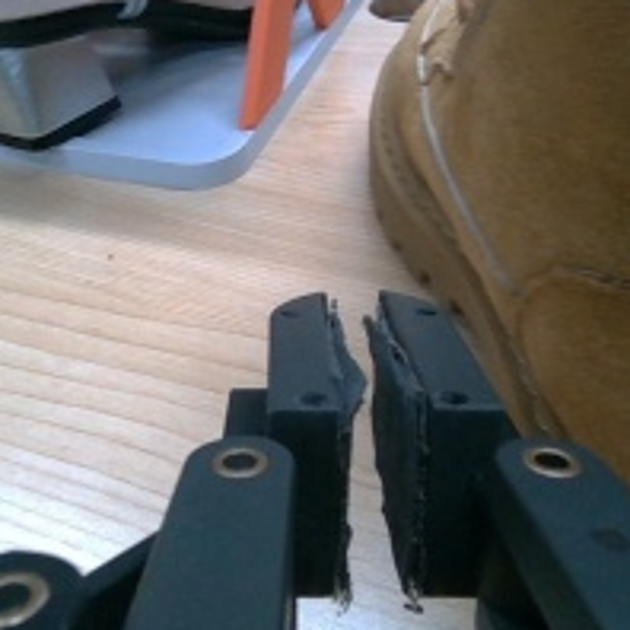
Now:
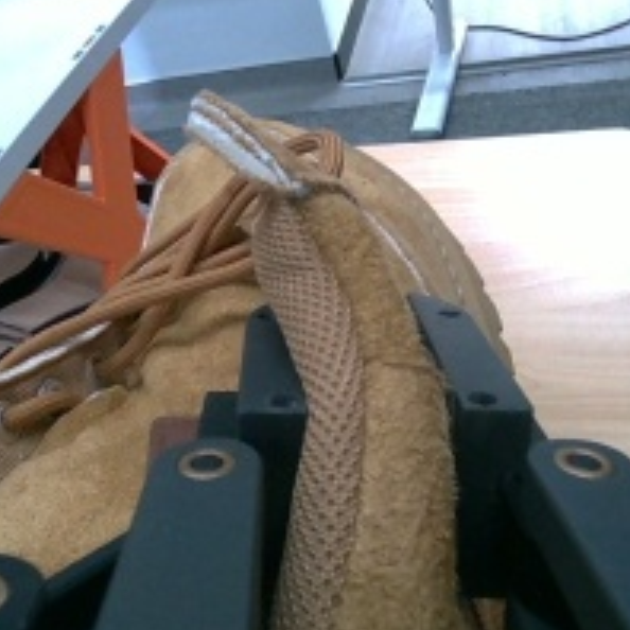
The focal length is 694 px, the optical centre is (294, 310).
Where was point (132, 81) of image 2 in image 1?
hidden
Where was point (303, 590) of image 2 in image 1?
moved
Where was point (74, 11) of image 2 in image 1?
out of view
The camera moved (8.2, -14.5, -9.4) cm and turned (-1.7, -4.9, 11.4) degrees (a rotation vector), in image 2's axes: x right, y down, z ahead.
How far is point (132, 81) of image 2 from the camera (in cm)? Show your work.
In image 1: hidden, so can't triangulate
Depth by eye ≈ 199.2 cm
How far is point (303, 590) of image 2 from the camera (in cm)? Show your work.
In image 1: it moved, so can't triangulate
Depth by eye ≈ 7.0 cm
